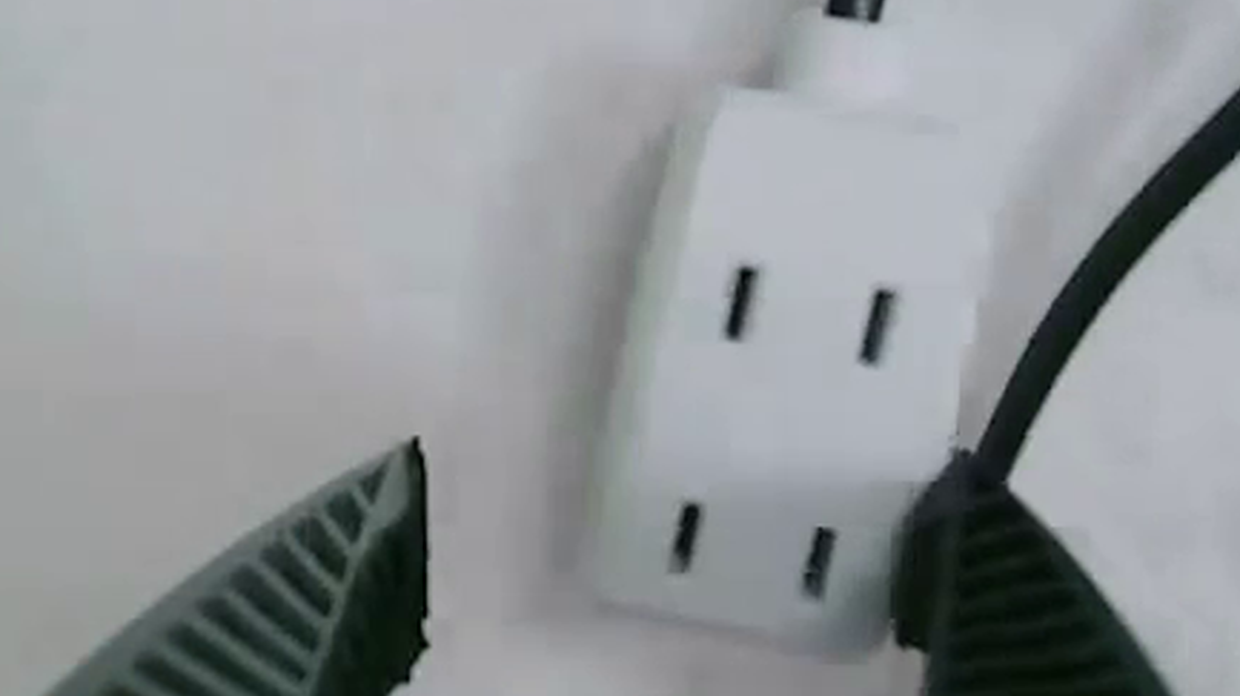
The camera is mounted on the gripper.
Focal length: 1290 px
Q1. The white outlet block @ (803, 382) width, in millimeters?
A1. About 33 millimeters.

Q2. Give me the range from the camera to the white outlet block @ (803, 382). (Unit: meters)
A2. About 0.13 meters.

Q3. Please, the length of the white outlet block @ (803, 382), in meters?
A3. About 0.05 meters.

